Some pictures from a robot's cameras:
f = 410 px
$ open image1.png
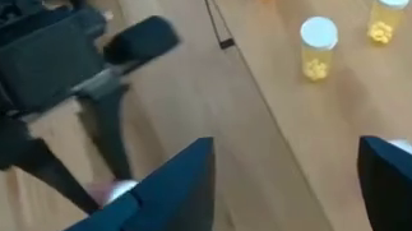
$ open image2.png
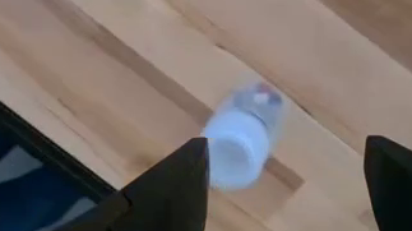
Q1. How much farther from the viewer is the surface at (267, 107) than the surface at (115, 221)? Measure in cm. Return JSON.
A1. {"estimate_cm": 16.4}

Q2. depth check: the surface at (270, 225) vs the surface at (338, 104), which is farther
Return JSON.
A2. {"estimate": "surface at (270, 225)"}

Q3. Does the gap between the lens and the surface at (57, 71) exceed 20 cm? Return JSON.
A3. {"estimate": true}

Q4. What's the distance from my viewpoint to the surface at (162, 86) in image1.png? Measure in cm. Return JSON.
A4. {"estimate_cm": 53.9}

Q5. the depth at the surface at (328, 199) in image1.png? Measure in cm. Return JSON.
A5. {"estimate_cm": 30.3}

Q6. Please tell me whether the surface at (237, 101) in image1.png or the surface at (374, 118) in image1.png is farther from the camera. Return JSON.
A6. {"estimate": "surface at (237, 101) in image1.png"}

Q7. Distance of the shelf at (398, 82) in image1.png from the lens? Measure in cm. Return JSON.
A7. {"estimate_cm": 32.5}

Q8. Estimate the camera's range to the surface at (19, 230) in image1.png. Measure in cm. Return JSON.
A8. {"estimate_cm": 50.2}

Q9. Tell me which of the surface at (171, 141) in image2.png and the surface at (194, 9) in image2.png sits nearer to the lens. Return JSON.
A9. {"estimate": "surface at (194, 9) in image2.png"}

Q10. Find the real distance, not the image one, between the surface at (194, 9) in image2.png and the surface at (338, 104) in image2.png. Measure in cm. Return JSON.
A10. {"estimate_cm": 9.5}

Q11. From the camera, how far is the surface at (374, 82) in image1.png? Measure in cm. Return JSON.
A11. {"estimate_cm": 32.9}

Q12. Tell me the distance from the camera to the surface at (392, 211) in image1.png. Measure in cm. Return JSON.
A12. {"estimate_cm": 8.3}

